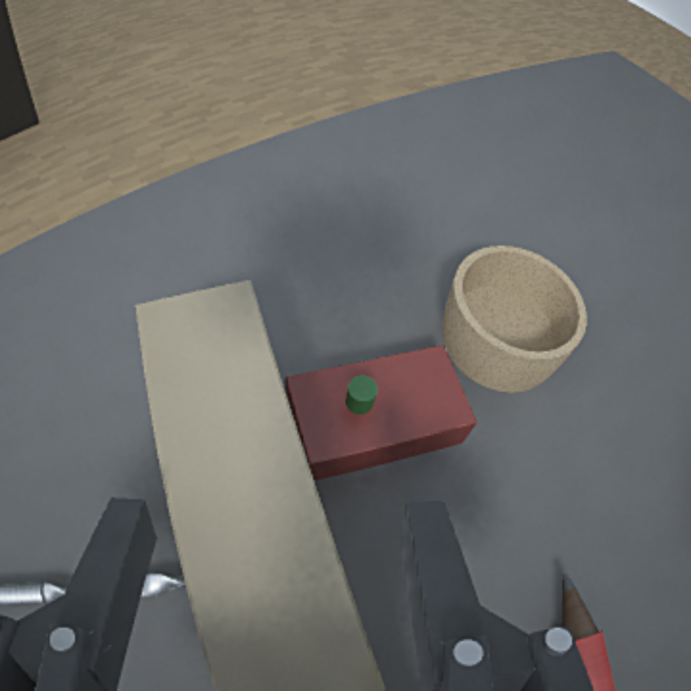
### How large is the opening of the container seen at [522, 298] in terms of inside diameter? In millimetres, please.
51

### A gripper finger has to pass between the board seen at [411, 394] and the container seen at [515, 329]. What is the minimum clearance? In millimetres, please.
9

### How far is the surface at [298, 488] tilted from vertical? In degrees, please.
90

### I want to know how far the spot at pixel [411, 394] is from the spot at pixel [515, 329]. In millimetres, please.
68

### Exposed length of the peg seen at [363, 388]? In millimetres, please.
10

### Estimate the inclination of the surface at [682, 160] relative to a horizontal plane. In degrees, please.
0

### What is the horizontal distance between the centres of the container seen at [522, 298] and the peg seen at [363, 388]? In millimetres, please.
80

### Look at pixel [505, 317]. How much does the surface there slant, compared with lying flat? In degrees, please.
0

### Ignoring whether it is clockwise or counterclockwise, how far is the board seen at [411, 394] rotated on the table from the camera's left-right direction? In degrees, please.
16

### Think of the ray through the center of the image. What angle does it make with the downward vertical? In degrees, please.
34

